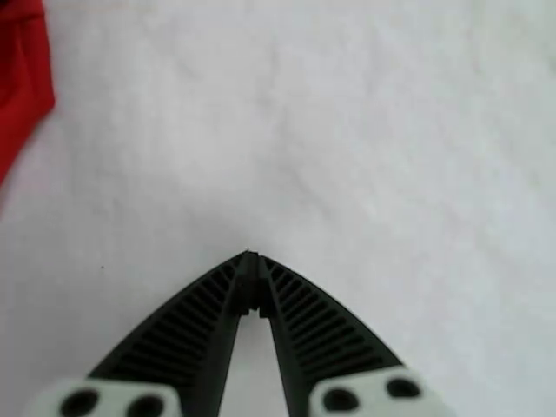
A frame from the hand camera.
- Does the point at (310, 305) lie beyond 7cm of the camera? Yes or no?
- yes
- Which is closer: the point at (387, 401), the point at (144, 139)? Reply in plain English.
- In this photo, of the point at (387, 401) and the point at (144, 139), the one closer to the camera is the point at (387, 401).
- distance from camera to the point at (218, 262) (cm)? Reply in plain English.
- The distance between the lens and the point at (218, 262) is 12.8cm.
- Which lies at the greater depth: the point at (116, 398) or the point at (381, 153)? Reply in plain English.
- Seen from the camera, of the point at (116, 398) and the point at (381, 153) the further one is the point at (381, 153).
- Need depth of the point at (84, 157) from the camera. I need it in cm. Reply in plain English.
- The image puts the point at (84, 157) at a depth of 12.9cm.
